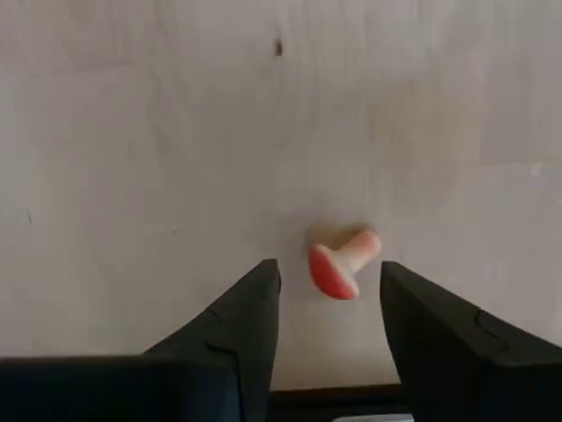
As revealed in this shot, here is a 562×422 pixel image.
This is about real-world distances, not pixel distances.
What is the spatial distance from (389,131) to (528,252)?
96 millimetres

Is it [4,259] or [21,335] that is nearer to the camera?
[4,259]

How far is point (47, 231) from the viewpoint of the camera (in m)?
0.196

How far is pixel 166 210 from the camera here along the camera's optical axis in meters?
0.187

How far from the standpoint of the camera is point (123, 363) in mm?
35

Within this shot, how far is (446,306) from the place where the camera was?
0.077 metres

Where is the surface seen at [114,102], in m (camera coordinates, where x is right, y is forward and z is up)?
(-0.072, 0.166, 0.047)

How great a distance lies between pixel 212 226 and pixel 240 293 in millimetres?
110

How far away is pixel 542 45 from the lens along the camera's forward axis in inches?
5.72

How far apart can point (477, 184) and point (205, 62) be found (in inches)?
5.18

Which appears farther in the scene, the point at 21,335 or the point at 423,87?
the point at 21,335

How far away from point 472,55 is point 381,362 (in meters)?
0.168

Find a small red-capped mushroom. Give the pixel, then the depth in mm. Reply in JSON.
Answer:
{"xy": [337, 269], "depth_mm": 167}

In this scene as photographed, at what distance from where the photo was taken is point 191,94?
0.535 feet

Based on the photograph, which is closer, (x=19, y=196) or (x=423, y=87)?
(x=423, y=87)

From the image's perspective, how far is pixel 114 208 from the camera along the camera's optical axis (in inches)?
7.40

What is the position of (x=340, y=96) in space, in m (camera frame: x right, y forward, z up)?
(0.025, 0.159, 0.048)

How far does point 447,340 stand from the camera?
6.8cm
